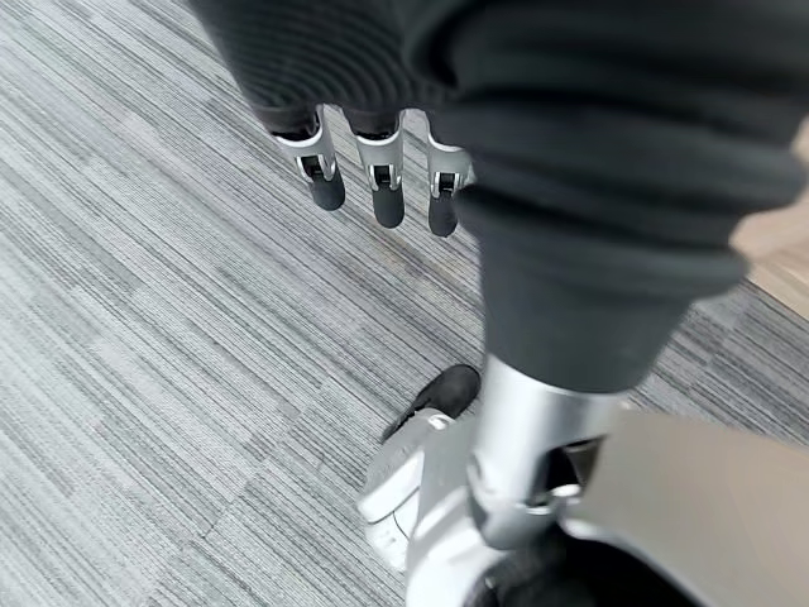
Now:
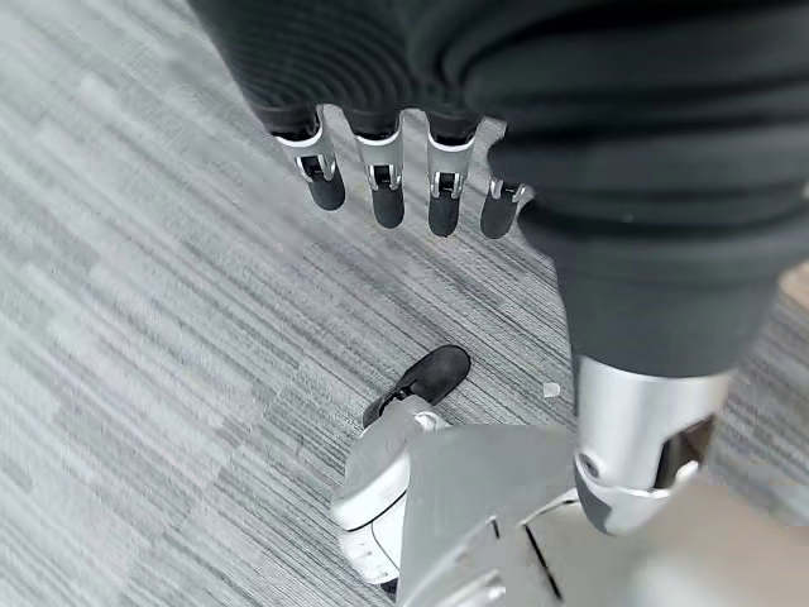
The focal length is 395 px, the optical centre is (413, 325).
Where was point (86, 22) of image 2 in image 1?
[131, 64]
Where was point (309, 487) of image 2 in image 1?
[328, 504]
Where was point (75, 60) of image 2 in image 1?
[121, 100]
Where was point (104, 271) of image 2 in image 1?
[144, 295]
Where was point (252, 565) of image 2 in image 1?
[272, 577]
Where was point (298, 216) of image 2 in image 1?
[323, 245]
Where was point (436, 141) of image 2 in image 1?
on the gripper
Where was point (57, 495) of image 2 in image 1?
[95, 503]
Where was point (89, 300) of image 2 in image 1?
[130, 321]
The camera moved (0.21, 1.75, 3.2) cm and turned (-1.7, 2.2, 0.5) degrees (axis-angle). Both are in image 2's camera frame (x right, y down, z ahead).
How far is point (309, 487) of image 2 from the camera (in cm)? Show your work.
In image 1: (328, 504)
Lens distortion: small
With the camera's turn undone = (328, 504) rotated by (1.7, -2.2, -0.5) degrees = (315, 492)
Parallax in x = 315 - 309 = 6 px, too small to triangulate
Depth: about 58.9 cm
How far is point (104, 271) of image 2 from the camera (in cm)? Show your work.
In image 1: (144, 295)
Lens distortion: small
With the camera's turn undone = (144, 295) rotated by (1.7, -2.2, -0.5) degrees = (120, 285)
Parallax in x = 120 - 104 = 16 px
Pixels from centre = 120 - 413 = -293 px
Depth = (focal length * move right - pixels from centre * move ahead) / parallax = (395 * 0.21 - (-293) * 3.2) / 16 = (82.95 - (-937.6)) / 16 = 1020.55 / 16 = 63.8 cm
